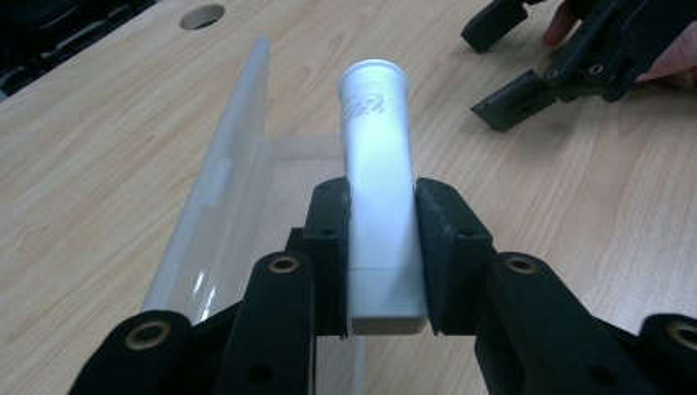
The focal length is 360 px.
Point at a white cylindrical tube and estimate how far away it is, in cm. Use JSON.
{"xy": [388, 311], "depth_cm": 8.5}
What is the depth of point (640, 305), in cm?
15.5
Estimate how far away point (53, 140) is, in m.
0.290
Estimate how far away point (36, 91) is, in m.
0.338
